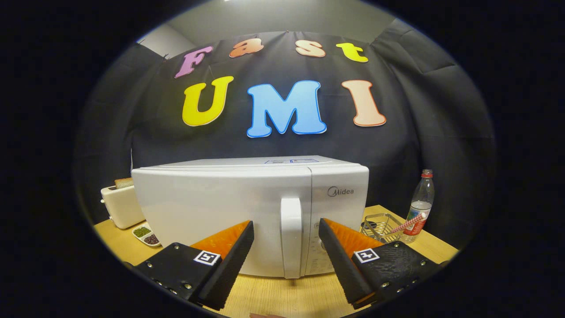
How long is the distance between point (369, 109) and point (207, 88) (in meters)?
0.81

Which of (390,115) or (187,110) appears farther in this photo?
(187,110)

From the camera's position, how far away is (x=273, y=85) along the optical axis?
581 mm

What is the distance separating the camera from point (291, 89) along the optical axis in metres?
0.58

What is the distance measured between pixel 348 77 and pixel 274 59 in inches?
15.92

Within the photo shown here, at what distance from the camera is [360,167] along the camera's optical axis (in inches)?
6.01

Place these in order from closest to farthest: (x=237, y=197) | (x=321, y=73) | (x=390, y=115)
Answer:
(x=237, y=197)
(x=390, y=115)
(x=321, y=73)

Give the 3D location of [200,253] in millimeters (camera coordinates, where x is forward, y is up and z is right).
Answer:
(64, -67, -57)

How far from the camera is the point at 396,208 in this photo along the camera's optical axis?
513 millimetres

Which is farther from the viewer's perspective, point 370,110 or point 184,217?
point 370,110

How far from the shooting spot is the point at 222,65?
577mm

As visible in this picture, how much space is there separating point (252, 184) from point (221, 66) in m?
0.87

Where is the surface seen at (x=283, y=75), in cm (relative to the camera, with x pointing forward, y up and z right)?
(57.9, 49.5, -1.8)

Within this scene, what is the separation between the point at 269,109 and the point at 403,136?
2.037 ft

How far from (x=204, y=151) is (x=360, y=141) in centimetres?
69.2

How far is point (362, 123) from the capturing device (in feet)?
1.76

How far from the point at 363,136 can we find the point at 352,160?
125mm

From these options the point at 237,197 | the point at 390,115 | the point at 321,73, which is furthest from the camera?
the point at 321,73

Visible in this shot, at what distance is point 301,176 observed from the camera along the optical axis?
0.15m

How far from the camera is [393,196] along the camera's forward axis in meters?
0.51

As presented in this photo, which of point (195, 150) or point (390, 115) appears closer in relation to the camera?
point (390, 115)

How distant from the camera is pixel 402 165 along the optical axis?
0.48m

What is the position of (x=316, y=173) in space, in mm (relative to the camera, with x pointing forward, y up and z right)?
(148, -11, 31)
